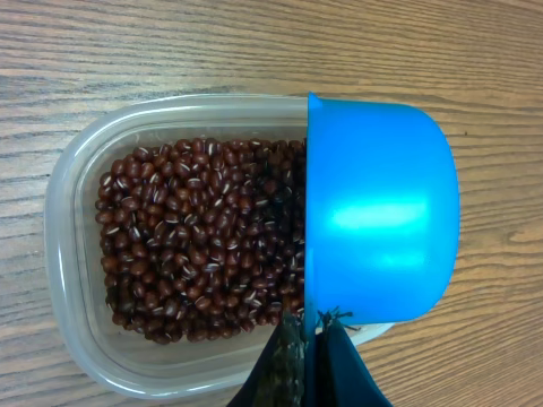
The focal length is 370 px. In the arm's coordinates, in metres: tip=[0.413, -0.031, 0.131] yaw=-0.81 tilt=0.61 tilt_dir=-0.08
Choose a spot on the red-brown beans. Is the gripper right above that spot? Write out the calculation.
Red-brown beans: pixel (192, 243)
Going straight down, the gripper lands at: (237, 271)
Error right in the picture ≈ -0.019 m
Error up in the picture ≈ 0.014 m
Picture right, in the arm's axes = (cos(yaw), sin(yaw)) = (cos(-0.81), sin(-0.81)) = (0.689, -0.724)
Picture up, in the arm's axes = (-sin(yaw), cos(yaw)) = (0.724, 0.689)
Move = error right · picture right + error up · picture up = -0.019 · (0.689, -0.724) + 0.014 · (0.724, 0.689) = (-0.003, 0.023) m
Goal = tip + move = (0.413, -0.031) + (-0.003, 0.023) = (0.410, -0.008) m
Distance to move = √((-0.003)² + 0.023²) = 0.023 m
Lined up (within 0.02 m)? 0.023 ≥ 0.02, so no
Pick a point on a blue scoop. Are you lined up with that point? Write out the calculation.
Blue scoop: pixel (380, 209)
Going straight down, the gripper lands at: (237, 271)
Error right in the picture ≈ 0.020 m
Error up in the picture ≈ 0.032 m
Picture right, in the arm's axes = (cos(yaw), sin(yaw)) = (cos(-0.81), sin(-0.81)) = (0.689, -0.724)
Picture up, in the arm's axes = (-sin(yaw), cos(yaw)) = (0.724, 0.689)
Move = error right · picture right + error up · picture up = 0.020 · (0.689, -0.724) + 0.032 · (0.724, 0.689) = (0.037, 0.008) m
Goal = tip + move = (0.413, -0.031) + (0.037, 0.008) = (0.450, -0.023) m
Distance to move = √(0.037² + 0.008²) = 0.038 m
Lined up (within 0.02 m)? 0.038 ≥ 0.02, so no
